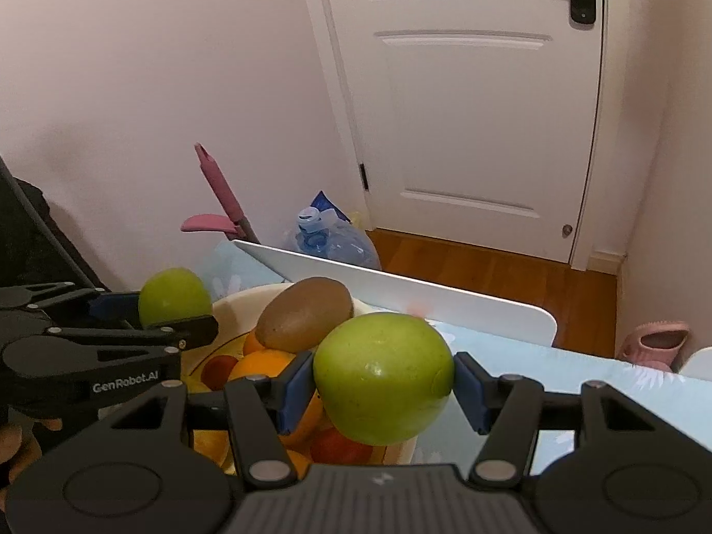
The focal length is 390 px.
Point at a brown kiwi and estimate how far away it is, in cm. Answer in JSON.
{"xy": [297, 320], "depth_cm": 21.7}
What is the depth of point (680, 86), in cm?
60.7
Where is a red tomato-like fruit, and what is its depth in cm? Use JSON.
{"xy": [332, 448], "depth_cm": 19.1}
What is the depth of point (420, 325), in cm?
13.1
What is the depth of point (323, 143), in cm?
120.5
